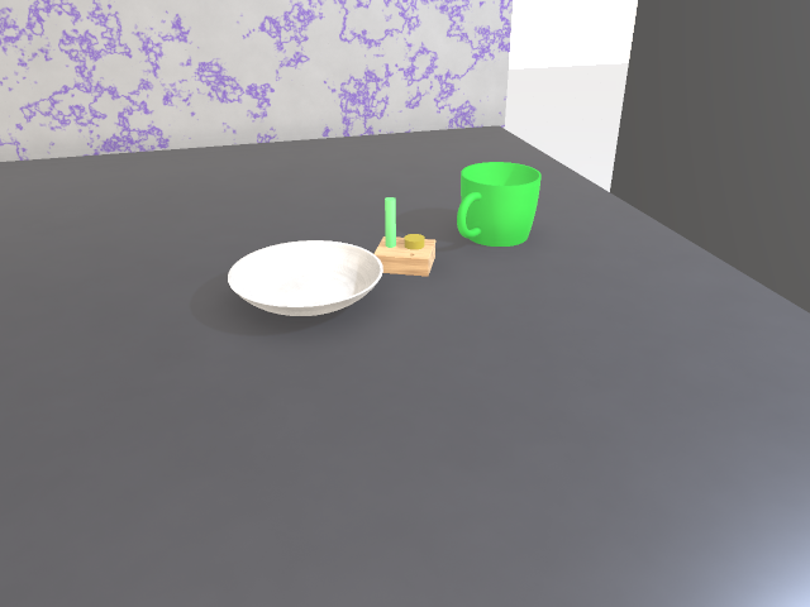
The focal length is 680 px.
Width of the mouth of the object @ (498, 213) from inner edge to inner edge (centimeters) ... 9
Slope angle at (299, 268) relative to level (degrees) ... 30
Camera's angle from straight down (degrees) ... 62
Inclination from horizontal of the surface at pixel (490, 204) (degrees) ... 87
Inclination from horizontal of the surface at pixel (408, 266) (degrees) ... 90
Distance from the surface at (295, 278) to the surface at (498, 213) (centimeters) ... 24
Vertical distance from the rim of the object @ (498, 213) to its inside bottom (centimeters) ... 7
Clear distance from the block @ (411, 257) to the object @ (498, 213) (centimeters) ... 3
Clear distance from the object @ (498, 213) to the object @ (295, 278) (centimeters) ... 11
